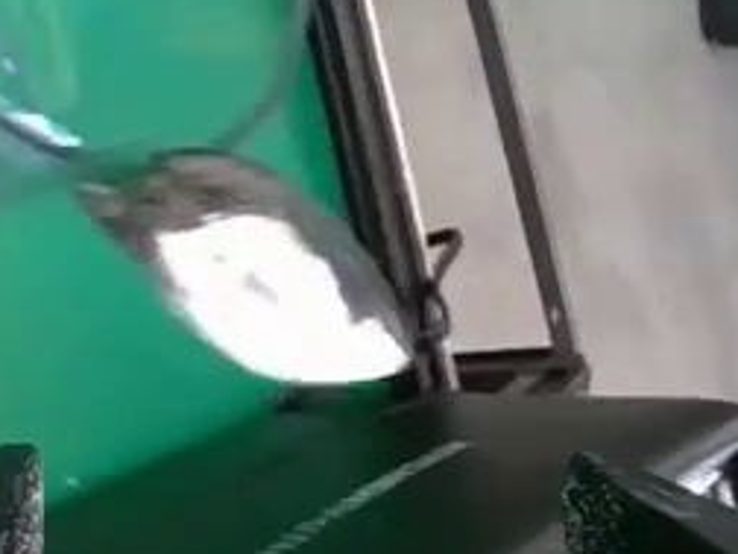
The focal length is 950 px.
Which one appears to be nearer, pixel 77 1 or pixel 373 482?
pixel 373 482

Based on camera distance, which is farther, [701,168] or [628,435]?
[701,168]

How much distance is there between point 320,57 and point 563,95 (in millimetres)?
1812

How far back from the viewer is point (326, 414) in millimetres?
328

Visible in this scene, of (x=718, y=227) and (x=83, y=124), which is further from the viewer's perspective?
(x=718, y=227)

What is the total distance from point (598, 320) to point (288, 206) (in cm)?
202.7

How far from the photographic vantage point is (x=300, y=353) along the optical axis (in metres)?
0.133

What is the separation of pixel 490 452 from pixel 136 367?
0.130m

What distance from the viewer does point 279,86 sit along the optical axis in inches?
15.10

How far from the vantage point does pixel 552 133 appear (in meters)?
2.084

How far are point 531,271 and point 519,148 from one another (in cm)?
25.1

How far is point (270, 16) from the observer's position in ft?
1.262

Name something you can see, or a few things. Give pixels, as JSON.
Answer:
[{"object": "glass", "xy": [36, 30]}]

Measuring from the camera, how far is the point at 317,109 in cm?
39.6

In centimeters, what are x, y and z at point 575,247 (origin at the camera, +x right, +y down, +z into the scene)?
(41.8, -5.7, 208.4)

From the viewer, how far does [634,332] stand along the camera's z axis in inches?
86.39

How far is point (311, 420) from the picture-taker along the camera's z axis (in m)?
0.319

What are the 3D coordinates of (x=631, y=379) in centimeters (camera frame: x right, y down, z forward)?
(55.3, 22.7, 215.9)
